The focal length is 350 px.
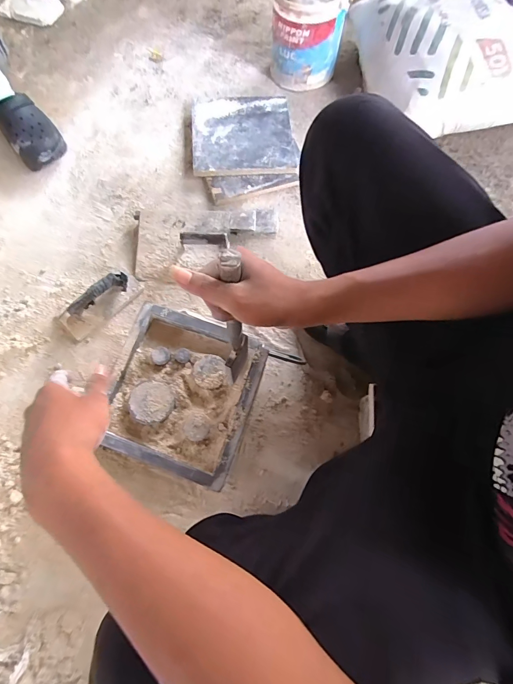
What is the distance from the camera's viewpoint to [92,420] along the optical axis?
28.5cm

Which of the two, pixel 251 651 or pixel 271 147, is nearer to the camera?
pixel 251 651

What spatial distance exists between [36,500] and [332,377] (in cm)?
56.3

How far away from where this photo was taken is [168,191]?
80.8 cm

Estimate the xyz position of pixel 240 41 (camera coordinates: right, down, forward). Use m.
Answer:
(-0.047, -0.839, 0.956)

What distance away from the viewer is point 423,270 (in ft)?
1.069

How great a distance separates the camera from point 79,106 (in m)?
0.857

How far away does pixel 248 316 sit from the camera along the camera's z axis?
1.030 feet

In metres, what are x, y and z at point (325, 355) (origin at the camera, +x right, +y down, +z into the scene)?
(0.132, 0.026, 0.702)

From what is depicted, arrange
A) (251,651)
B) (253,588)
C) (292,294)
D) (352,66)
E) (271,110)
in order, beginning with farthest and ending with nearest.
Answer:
(352,66) → (271,110) → (292,294) → (253,588) → (251,651)

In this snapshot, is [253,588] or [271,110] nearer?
[253,588]

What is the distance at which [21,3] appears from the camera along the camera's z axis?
3.098 feet

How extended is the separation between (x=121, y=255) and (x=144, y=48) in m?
0.645

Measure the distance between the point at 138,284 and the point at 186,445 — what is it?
1.230ft

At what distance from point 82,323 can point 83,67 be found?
2.404 feet

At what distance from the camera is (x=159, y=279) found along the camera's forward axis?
0.746m

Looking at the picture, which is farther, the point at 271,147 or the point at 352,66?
the point at 352,66

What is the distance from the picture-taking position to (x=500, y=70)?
0.753 m

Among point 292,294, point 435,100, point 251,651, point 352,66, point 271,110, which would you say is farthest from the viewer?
point 352,66

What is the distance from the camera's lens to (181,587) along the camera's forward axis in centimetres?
21.3

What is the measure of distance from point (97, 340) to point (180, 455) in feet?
1.047

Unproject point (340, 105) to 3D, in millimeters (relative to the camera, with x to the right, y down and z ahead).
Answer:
(90, -260, 385)

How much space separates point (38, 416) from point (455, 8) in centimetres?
105.3
